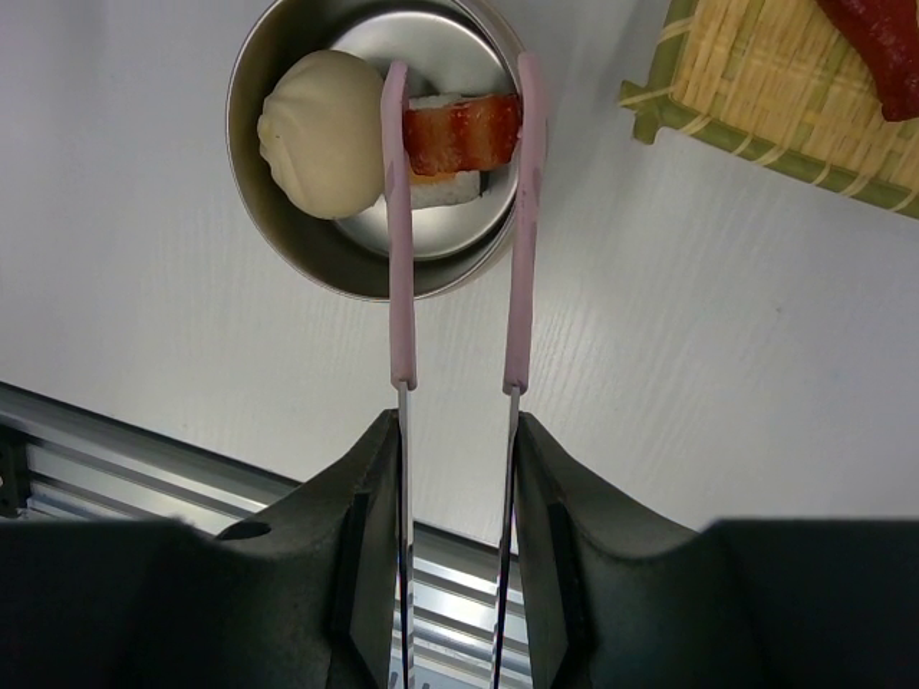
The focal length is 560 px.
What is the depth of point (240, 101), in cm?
19.7
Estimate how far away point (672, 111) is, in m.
0.196
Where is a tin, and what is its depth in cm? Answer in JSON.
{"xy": [338, 274], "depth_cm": 22.2}
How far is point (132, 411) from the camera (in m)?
0.332
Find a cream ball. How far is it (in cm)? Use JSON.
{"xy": [323, 132], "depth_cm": 19.0}
